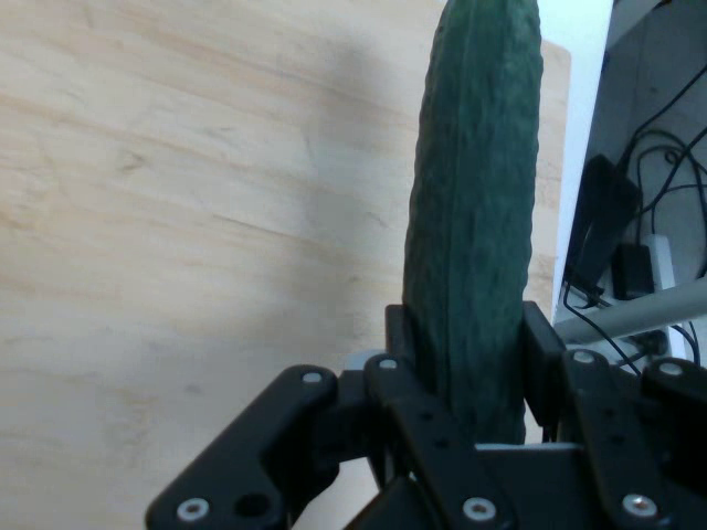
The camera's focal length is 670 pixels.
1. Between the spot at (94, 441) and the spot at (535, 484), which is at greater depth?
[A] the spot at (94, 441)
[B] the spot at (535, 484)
[A]
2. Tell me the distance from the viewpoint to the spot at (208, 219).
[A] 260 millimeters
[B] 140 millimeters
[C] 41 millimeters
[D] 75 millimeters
[A]
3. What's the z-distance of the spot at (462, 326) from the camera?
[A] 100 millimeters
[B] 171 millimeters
[B]
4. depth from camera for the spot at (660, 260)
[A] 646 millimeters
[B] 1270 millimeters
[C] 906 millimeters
[B]
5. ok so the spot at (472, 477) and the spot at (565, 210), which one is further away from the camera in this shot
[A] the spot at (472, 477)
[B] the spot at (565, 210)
[B]
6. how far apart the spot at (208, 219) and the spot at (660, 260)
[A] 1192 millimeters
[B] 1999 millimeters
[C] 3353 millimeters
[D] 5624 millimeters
[A]
